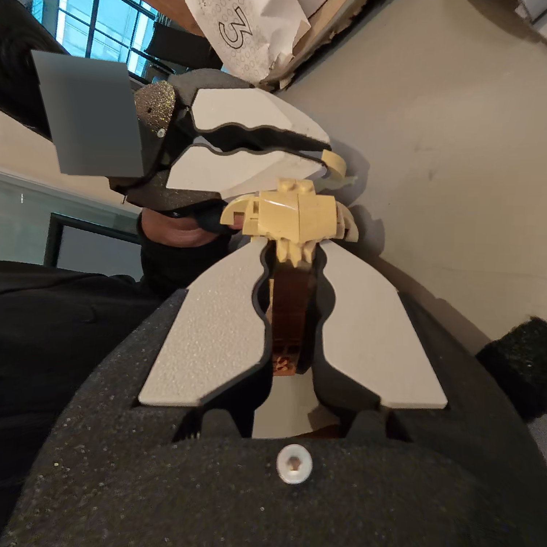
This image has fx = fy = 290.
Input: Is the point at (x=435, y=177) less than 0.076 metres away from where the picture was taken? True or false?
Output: False.
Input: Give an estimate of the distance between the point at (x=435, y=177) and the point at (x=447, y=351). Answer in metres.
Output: 0.089
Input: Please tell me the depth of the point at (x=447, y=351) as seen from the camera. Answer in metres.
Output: 0.073
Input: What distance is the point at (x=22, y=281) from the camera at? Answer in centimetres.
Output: 31.1
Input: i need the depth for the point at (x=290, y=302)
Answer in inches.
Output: 5.2
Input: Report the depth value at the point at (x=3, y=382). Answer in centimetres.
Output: 23.5
